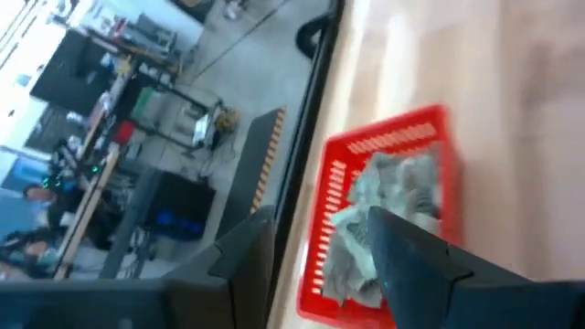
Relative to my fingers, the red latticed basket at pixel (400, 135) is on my right.
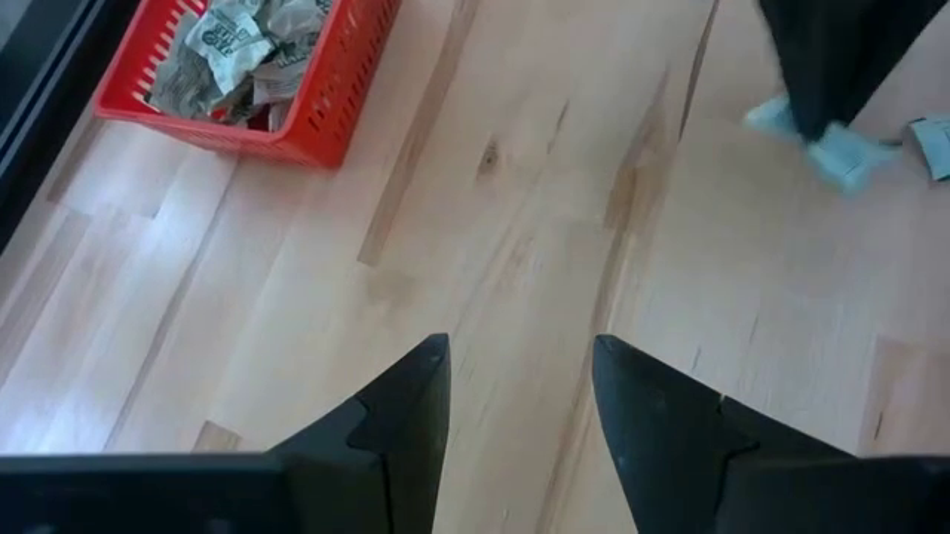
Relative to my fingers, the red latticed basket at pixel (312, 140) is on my left.
